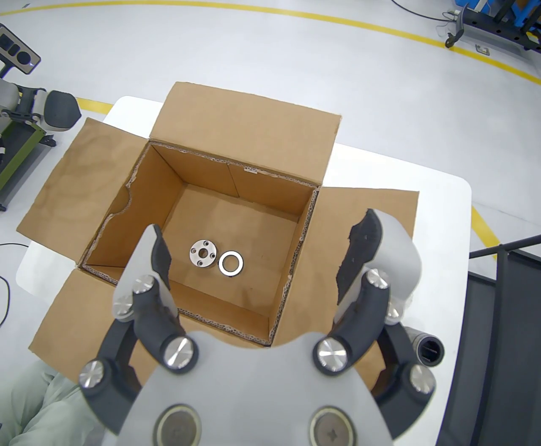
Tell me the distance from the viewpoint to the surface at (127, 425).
About 4.5 centimeters.

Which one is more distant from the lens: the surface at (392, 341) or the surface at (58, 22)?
I think the surface at (58, 22).

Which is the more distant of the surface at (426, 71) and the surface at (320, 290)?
I'd go with the surface at (426, 71).

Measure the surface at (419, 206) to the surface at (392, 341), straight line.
That's roughly 49.6 centimeters.

